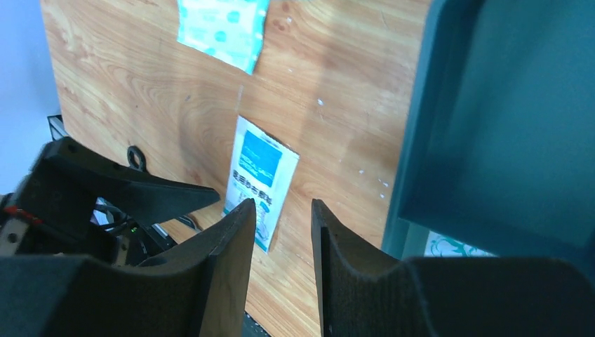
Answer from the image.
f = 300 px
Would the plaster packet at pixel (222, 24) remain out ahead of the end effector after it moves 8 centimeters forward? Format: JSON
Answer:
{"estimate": true}
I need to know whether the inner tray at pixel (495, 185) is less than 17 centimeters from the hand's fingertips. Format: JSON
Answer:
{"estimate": true}
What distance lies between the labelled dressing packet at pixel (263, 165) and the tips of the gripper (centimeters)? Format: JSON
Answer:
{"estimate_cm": 7.9}
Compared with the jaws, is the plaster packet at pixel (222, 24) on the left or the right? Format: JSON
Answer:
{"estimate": "left"}
